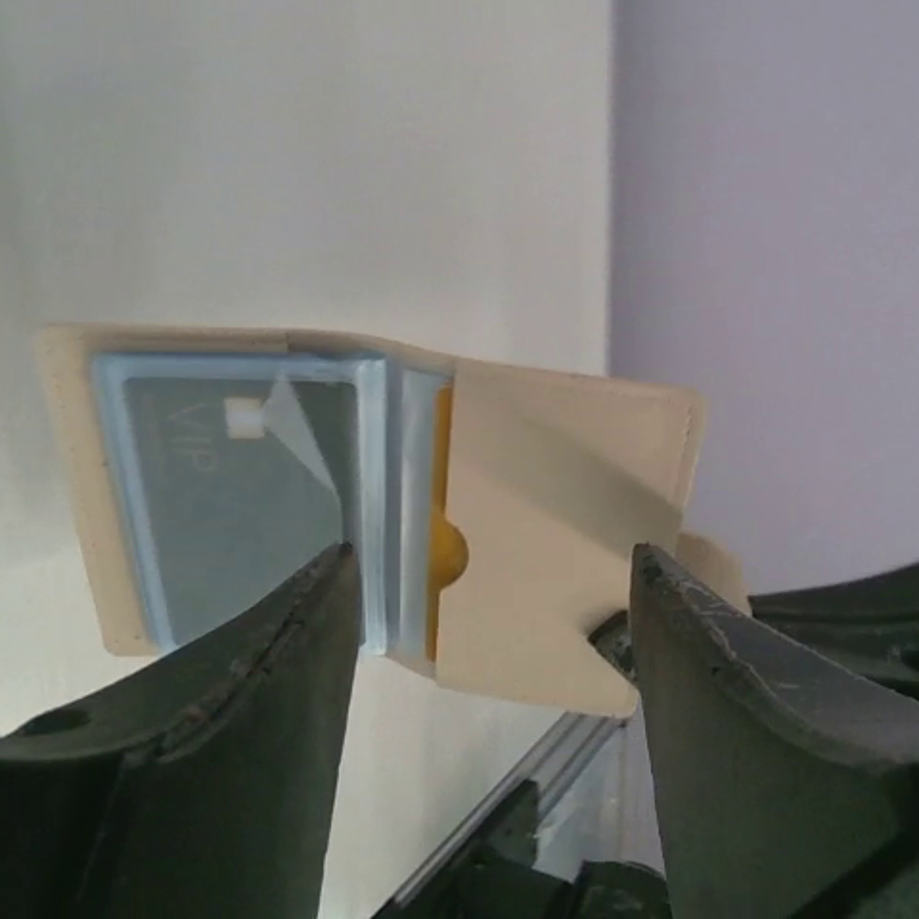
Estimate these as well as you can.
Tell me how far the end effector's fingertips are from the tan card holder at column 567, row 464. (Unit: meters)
0.055m
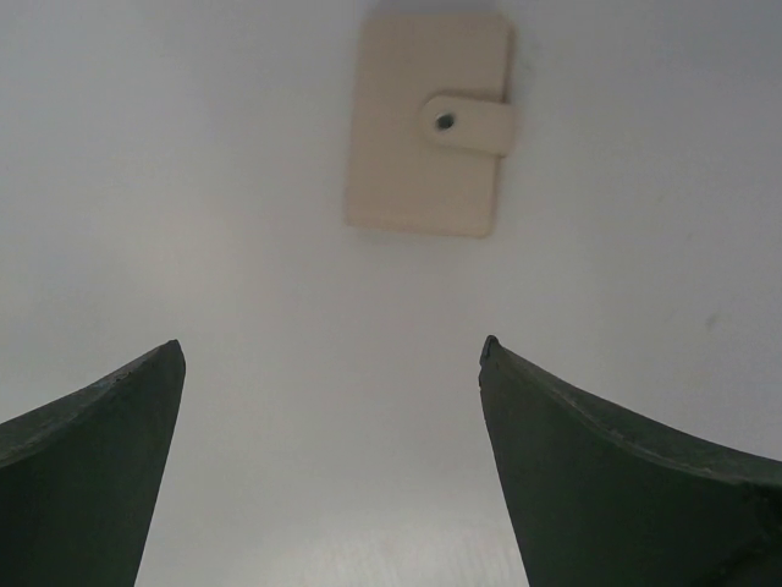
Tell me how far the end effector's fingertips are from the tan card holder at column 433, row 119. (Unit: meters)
0.165m
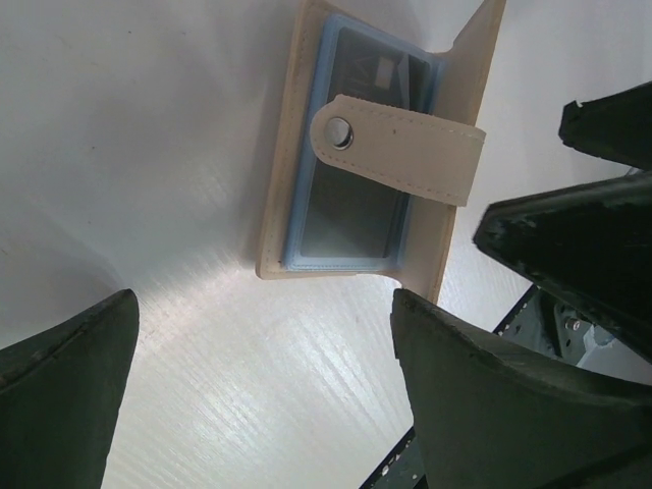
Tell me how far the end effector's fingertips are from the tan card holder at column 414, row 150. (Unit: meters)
0.067m
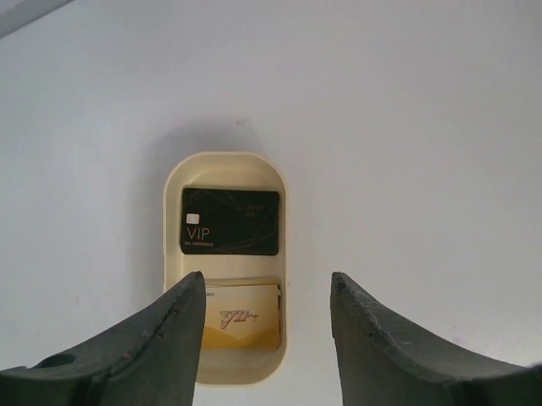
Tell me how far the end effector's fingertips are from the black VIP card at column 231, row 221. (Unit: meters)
0.218m
